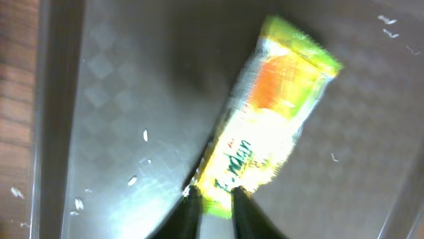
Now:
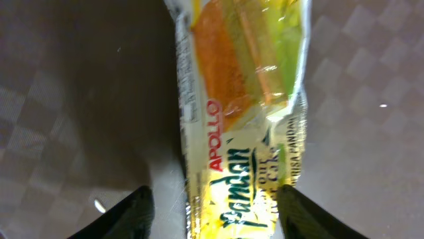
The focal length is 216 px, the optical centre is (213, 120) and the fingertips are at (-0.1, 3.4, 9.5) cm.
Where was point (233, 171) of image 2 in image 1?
[237, 154]
